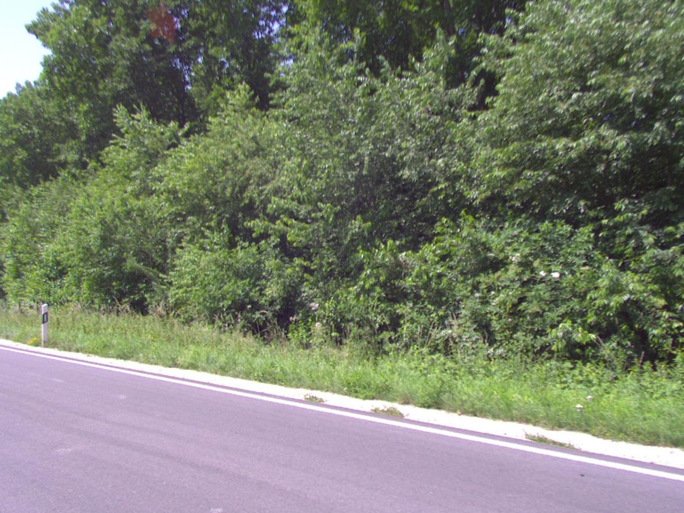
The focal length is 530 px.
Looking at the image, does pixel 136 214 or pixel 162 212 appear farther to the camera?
pixel 162 212

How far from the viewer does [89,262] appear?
823 inches

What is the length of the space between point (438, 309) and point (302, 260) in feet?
16.6

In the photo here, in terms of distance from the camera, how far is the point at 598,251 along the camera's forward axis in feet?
32.8

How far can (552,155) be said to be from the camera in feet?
36.0

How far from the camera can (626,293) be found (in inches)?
352

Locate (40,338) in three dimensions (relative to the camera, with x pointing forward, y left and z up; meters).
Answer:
(13.42, 7.87, -2.08)

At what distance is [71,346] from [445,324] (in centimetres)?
890

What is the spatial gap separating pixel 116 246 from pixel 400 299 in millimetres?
11487

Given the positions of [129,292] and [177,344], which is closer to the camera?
[177,344]

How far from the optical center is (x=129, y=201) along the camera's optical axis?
19.3 meters

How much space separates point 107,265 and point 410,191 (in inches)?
451

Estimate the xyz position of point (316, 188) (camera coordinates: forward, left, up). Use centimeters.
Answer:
(1306, 62, 160)

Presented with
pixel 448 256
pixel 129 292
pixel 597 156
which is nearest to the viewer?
pixel 597 156

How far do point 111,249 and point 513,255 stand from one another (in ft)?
44.9

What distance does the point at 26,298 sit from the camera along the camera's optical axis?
74.6 feet

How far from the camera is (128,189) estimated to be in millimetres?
22414

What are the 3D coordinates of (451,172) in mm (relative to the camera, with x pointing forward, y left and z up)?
(13153, -2631, 1976)

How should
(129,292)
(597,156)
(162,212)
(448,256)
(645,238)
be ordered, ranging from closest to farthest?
(645,238)
(597,156)
(448,256)
(129,292)
(162,212)

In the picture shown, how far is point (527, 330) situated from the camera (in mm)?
9941

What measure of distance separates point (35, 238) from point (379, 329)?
19.4 metres

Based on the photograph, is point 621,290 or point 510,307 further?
point 510,307

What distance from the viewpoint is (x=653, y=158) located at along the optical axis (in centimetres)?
1154
